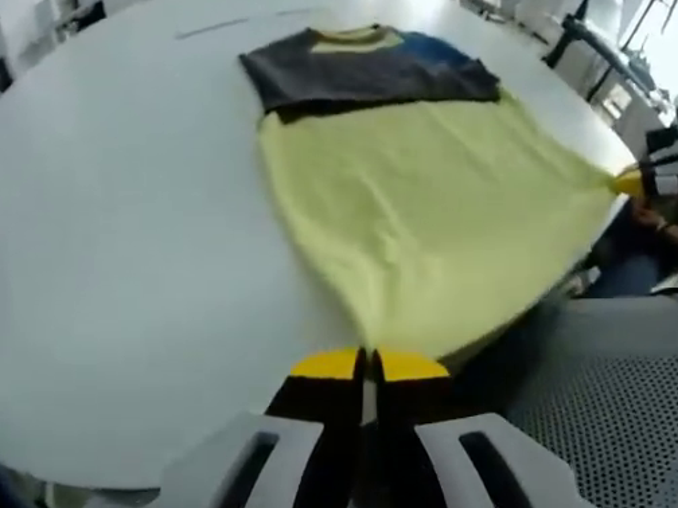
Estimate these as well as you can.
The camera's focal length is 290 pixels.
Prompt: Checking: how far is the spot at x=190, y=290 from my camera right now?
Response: 6.8 inches

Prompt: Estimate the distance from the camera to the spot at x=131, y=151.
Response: 8.5 inches

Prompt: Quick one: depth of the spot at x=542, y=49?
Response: 97.7 inches

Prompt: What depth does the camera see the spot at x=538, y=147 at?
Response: 10.5 inches

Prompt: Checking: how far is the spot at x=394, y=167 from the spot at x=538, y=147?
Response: 8.2 inches

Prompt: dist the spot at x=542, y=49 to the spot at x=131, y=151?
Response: 186.4 inches

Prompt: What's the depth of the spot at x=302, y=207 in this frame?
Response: 8.0 inches

